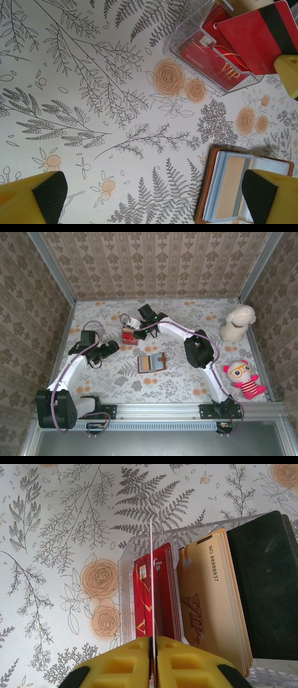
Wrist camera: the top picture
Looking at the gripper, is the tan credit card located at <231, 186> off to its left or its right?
Right
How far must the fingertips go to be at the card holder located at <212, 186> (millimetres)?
174 millimetres
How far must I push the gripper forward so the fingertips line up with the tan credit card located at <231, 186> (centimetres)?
11.0 centimetres
